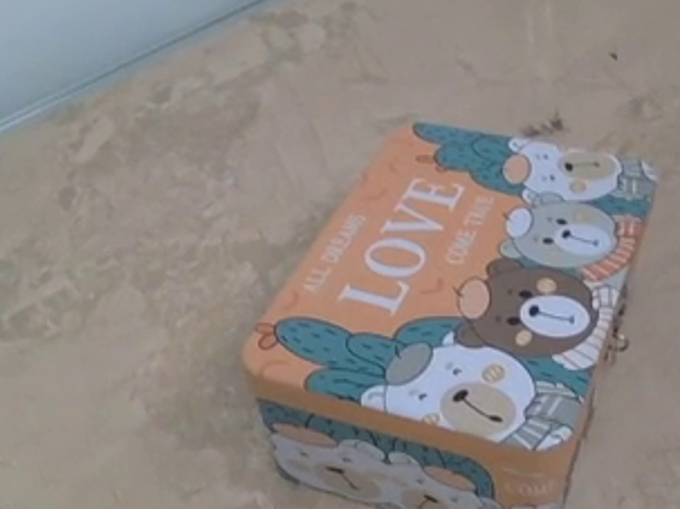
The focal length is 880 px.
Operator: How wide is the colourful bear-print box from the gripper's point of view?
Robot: About 12.9cm.
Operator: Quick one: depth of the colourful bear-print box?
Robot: About 33.1cm.
